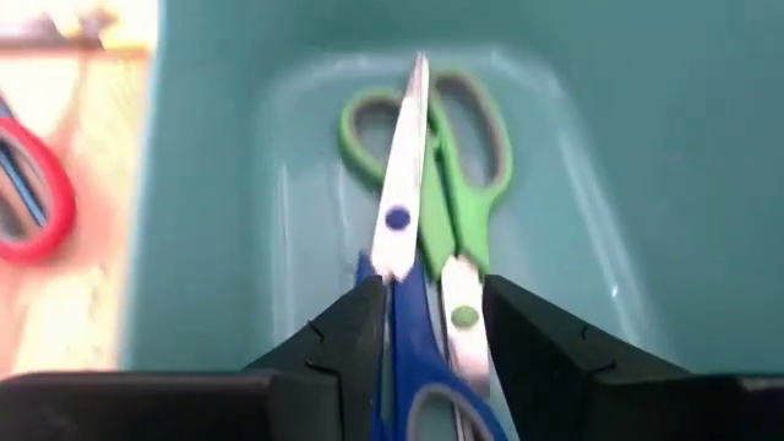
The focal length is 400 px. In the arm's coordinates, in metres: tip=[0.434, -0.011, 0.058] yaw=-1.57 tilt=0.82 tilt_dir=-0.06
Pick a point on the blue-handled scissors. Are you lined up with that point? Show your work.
Blue-handled scissors: at (410, 325)
Going straight down, the gripper lands at: (418, 316)
Gap right in the image ≈ -0.003 m
Gap up in the image ≈ -0.004 m
Image right, in the arm's axes = (cos(yaw), sin(yaw)) = (cos(-1.57), sin(-1.57)) = (0.001, -1.000)
Image up, in the arm's axes = (-sin(yaw), cos(yaw)) = (1.000, 0.001)
Move = gap right × image right + gap up × image up = -0.003 × (0.001, -1.000) + (-0.004) × (1.000, 0.001) = (-0.004, 0.003) m
New position = tip + move = (0.434, -0.011) + (-0.004, 0.003) = (0.430, -0.008) m
Distance to move = √((-0.004)² + 0.003²) = 0.005 m
Lined up (within 0.02 m)? 0.005 < 0.02, so yes
